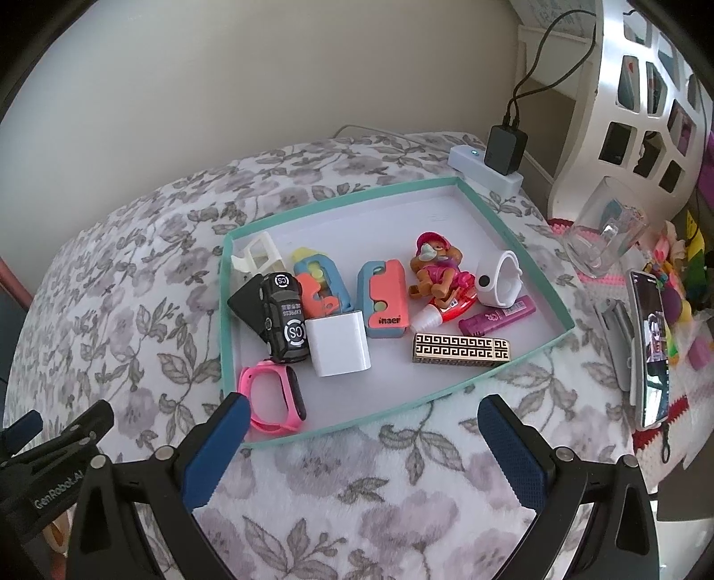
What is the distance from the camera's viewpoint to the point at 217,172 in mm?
432

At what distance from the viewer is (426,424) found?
19.2cm

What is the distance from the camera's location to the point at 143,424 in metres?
0.199

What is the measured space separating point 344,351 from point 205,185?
1.458 ft

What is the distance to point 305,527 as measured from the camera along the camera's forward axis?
156mm

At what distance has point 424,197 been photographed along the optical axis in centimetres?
31.5

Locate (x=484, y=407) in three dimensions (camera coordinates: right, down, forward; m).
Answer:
(0.049, 0.037, 0.098)

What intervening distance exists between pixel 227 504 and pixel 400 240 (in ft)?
0.992

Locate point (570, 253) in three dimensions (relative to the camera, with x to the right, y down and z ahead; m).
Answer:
(0.272, -0.080, 0.276)

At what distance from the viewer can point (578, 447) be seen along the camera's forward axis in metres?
0.161

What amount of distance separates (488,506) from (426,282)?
0.181 metres

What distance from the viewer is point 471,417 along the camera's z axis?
0.191m

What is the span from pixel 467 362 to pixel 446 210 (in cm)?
19.6

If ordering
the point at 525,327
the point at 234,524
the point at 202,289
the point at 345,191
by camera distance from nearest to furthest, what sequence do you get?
1. the point at 234,524
2. the point at 525,327
3. the point at 202,289
4. the point at 345,191

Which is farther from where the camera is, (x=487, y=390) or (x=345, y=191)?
(x=345, y=191)

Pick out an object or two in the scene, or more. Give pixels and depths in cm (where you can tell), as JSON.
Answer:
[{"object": "black adapter", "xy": [504, 150], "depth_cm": 27.8}, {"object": "white headboard", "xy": [643, 103]}, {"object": "pink watch", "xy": [272, 397], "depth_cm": 20.9}, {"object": "clear glass", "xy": [607, 239]}, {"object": "white ring", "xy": [498, 286]}, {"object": "teal-rimmed white tray", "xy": [424, 215], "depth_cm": 30.3}]

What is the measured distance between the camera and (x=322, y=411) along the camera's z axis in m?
0.202
